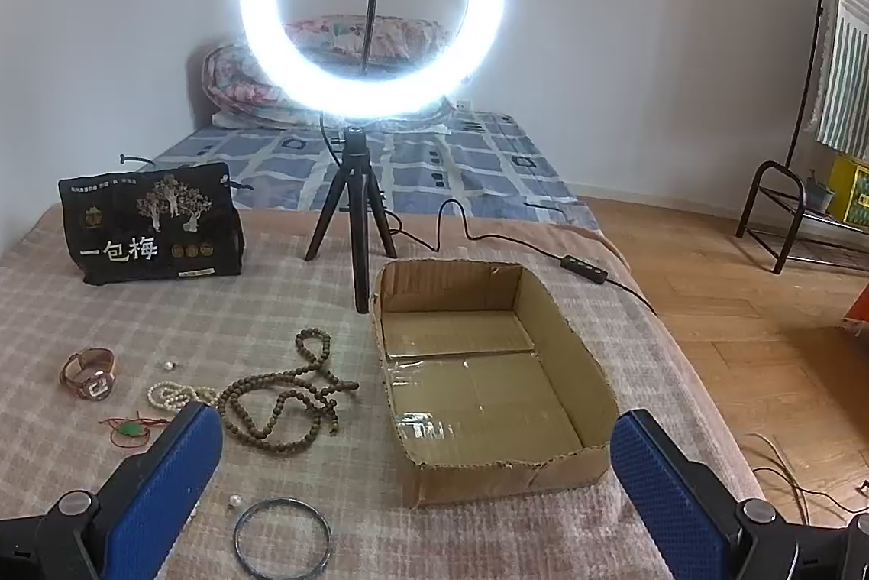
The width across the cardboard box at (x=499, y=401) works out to 7.2 in.
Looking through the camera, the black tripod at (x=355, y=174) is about 20.3 in away.
